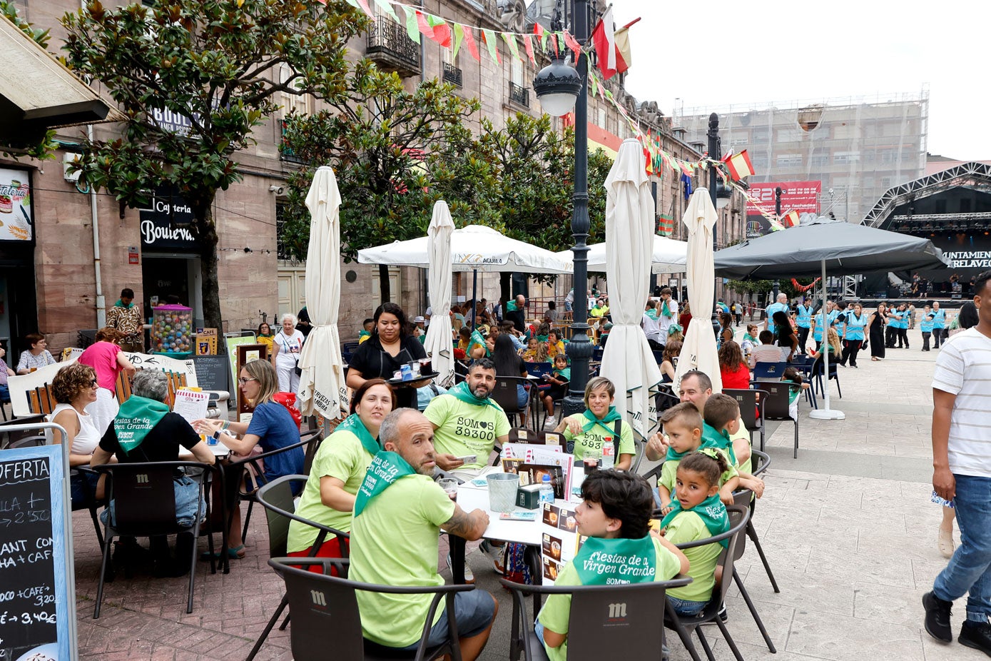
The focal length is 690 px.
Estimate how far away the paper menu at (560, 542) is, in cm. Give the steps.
Edge pixels: (552, 503), (552, 585)
Real size: about 36.3 cm
Apparent size = 585 - 503 = 82 px
Distance from the camera = focal length * real size / apparent size = 690 * 36.3 / 82 = 305.5 cm
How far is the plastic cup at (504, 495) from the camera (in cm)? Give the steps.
Edge pixels: (502, 472), (502, 512)
Real size: about 21.2 cm
Apparent size = 512 - 472 = 40 px
Distance from the camera = focal length * real size / apparent size = 690 * 21.2 / 40 = 365.7 cm
